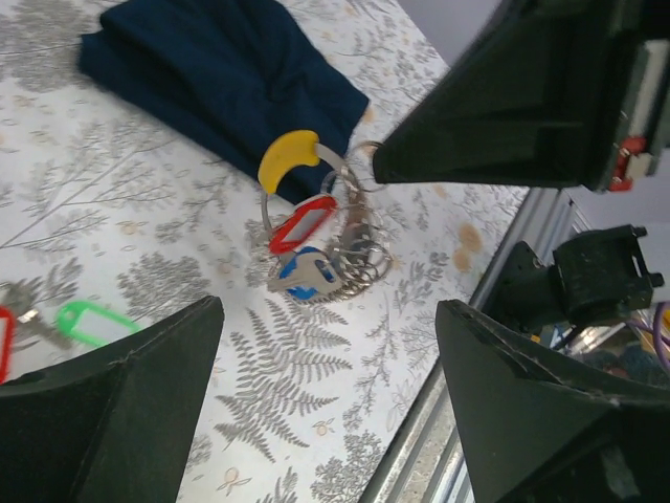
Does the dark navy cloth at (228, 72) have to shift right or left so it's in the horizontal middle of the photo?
Right.

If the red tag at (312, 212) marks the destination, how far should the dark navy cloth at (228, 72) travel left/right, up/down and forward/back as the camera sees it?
Right: 80mm, down: 134mm and back: 151mm.

